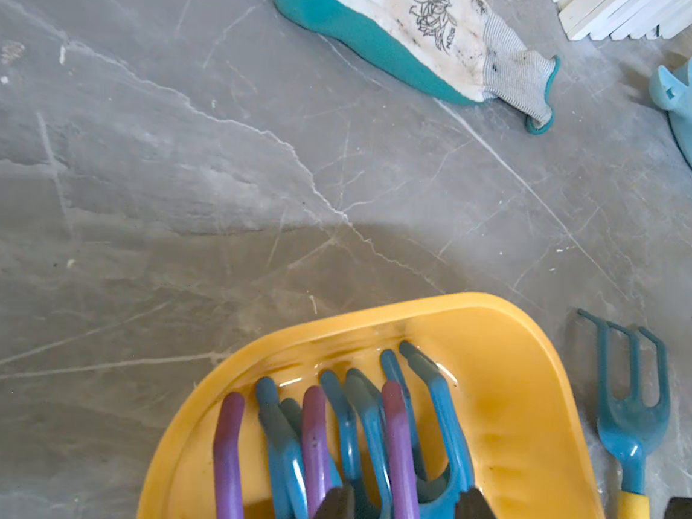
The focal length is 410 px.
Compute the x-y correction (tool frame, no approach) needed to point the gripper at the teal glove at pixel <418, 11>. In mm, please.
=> Right: 13 millimetres; up: 115 millimetres.
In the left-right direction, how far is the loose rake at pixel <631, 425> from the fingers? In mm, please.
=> Right: 153 millimetres.
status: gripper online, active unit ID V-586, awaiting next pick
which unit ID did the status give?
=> V-586
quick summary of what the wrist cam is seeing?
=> A yellow bin holding blue and purple pronged tools sits on a grey marble-look surface, with a teal and white glove above it and a blue hand fork to its right.
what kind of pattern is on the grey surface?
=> It has pale, marble-like veins running across it.
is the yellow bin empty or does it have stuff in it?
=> It has several blue and purple pronged tools in it.
